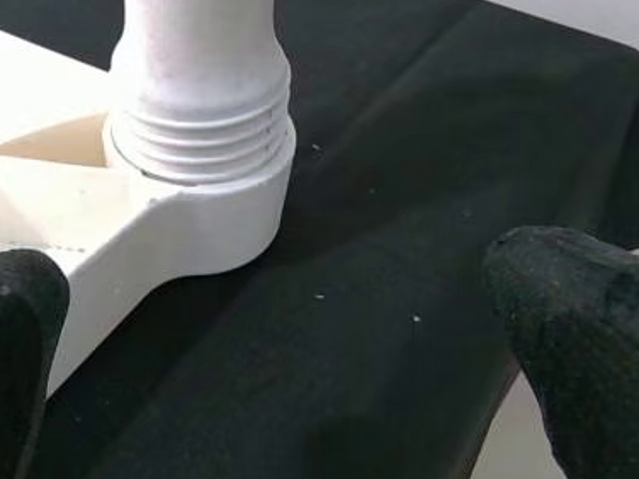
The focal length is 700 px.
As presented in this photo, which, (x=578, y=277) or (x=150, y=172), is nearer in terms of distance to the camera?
(x=578, y=277)

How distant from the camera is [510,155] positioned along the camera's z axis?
32.3 centimetres

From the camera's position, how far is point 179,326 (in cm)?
23.1

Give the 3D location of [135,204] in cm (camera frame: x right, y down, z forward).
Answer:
(-5.8, -1.1, 21.5)

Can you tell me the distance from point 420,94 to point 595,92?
0.098 metres

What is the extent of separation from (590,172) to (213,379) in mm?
204

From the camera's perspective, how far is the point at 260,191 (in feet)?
0.741

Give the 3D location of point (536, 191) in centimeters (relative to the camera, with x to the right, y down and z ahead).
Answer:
(9.2, -2.1, 31.0)

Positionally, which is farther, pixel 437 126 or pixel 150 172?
pixel 437 126

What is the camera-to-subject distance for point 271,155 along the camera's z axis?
224mm

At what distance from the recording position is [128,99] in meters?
0.205

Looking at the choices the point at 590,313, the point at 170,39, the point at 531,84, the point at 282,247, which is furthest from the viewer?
the point at 531,84

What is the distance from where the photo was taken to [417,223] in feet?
0.926

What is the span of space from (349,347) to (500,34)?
0.233 meters

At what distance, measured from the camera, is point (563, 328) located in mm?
88

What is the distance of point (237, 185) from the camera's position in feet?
0.722

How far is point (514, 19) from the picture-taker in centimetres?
40.6

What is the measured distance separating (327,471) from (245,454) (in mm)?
24

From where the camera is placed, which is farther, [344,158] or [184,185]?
[344,158]

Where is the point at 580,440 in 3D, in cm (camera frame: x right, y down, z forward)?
(3.0, 2.3, 8.5)

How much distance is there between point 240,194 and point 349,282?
0.191ft

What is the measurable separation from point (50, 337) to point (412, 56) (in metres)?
0.304

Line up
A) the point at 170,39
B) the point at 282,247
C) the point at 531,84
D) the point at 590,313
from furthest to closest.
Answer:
the point at 531,84 > the point at 282,247 > the point at 170,39 > the point at 590,313
